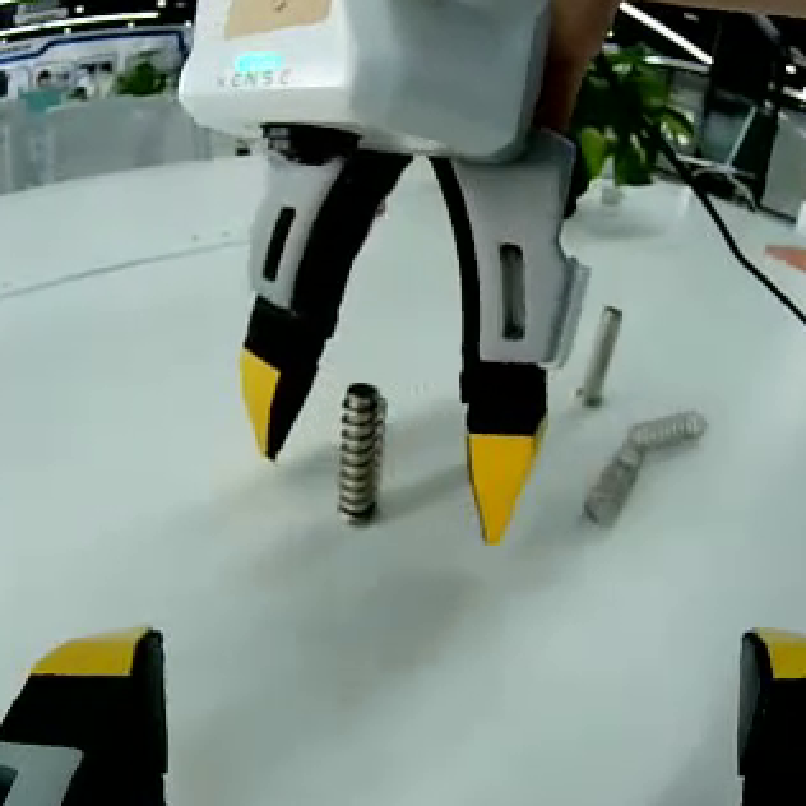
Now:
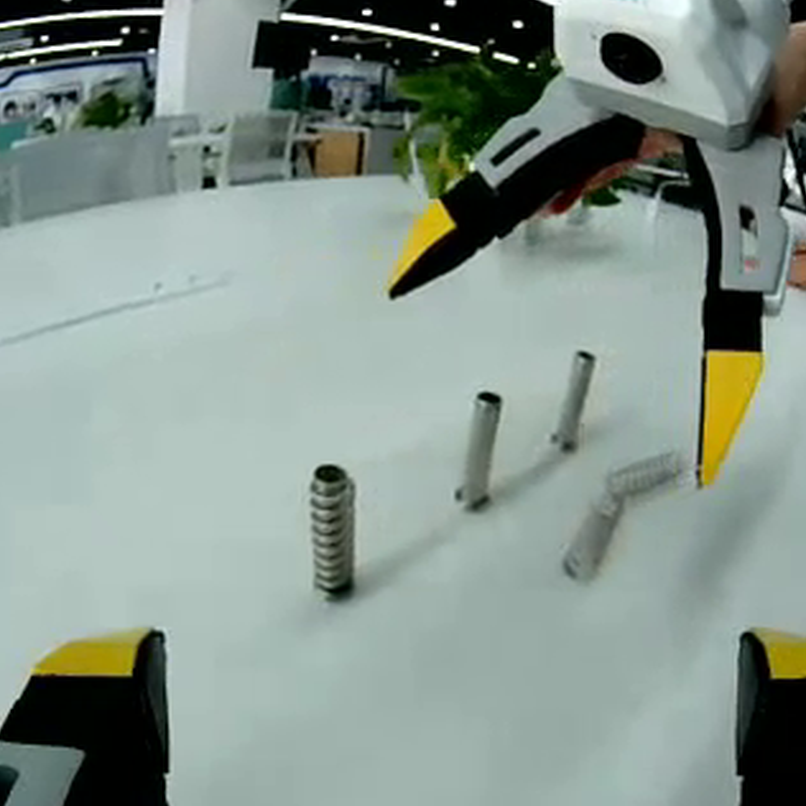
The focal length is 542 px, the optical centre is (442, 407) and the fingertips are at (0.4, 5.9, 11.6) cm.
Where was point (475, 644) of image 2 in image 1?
[496, 577]
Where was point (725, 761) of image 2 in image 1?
[728, 755]
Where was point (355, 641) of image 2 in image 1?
[377, 567]
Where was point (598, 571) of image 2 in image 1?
[618, 518]
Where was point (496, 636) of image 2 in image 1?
[516, 571]
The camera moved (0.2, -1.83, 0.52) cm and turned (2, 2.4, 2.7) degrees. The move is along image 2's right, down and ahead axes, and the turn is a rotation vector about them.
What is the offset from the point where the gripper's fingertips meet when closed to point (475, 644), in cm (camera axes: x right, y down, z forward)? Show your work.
Match in image 1: (496, 577)
Lens distortion: too large to triangulate
Depth ~ 18.5 cm
Right of the camera ~ 1.2 cm
Down from the camera ~ 8.7 cm
Offset = (right, down, depth) - fingertips = (1.2, 8.7, 18.5) - (0.4, 5.9, 11.6) = (0.8, 2.8, 6.9) cm
Would closing now pinch that exact spot? no
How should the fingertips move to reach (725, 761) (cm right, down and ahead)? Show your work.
Match in image 1: (728, 755)
Lens distortion: too large to triangulate
Depth ~ 14.0 cm
Right of the camera ~ 9.9 cm
Down from the camera ~ 12.4 cm
Offset = (right, down, depth) - fingertips = (9.9, 12.4, 14.0) - (0.4, 5.9, 11.6) = (9.5, 6.5, 2.4) cm
Would closing now pinch that exact spot? no
